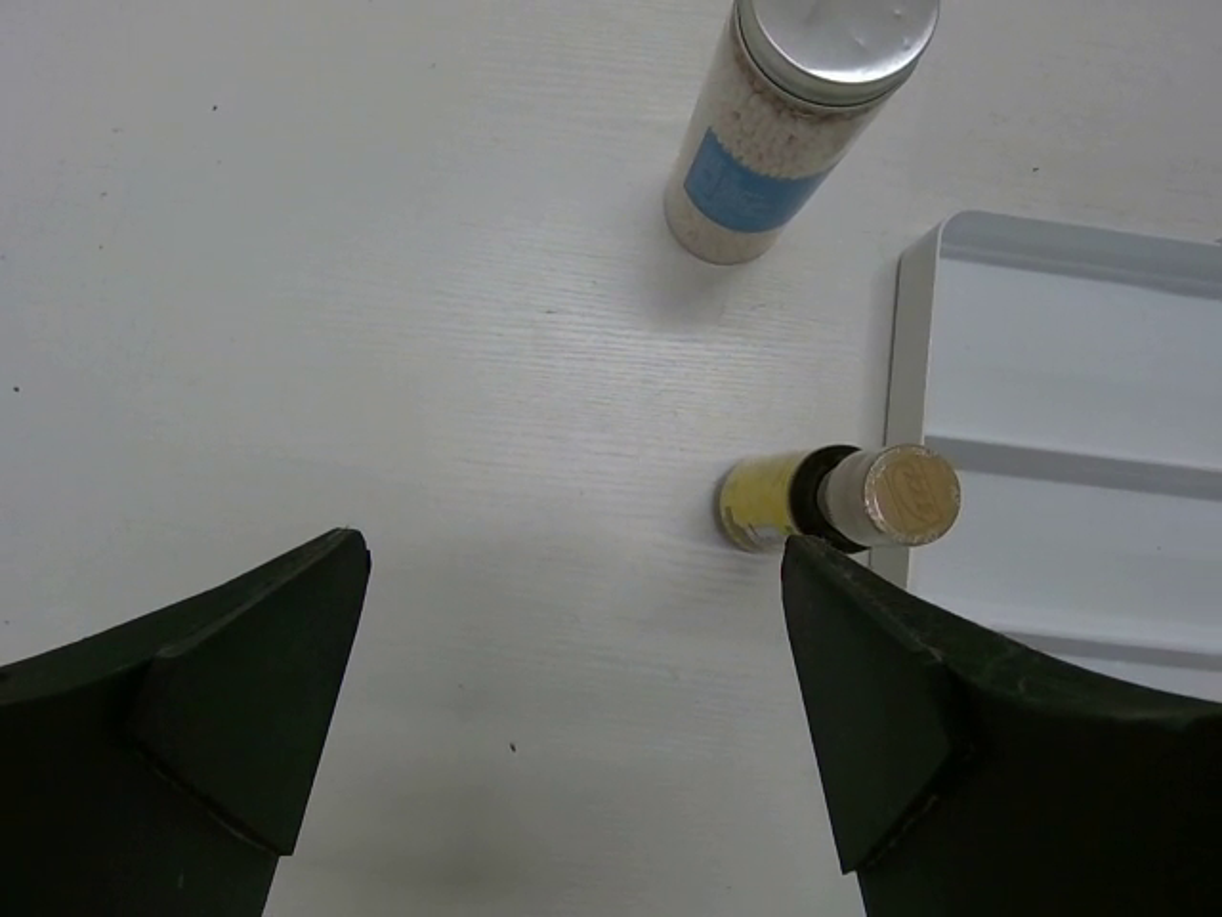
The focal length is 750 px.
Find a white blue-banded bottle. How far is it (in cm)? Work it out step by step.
Location: (774, 134)
Endpoints: (717, 46), (845, 152)
Size in the image = sqrt((845 - 717)^2 + (152 - 46)^2) = 166 px
Real size: about 5.6 cm
Distance = focal length * real size / size in the image = 750 * 5.6 / 166 = 25.3 cm
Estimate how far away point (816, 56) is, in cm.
21.1
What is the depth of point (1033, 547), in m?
0.35
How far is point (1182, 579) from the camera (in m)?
0.35
